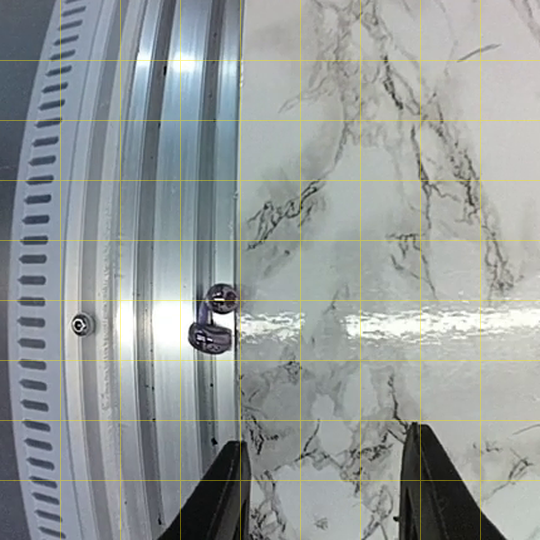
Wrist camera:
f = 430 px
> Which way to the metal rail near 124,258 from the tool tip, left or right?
left
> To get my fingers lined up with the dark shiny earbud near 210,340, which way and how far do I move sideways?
left 4.1cm
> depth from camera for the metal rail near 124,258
19.0cm
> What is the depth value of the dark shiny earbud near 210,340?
18.2cm
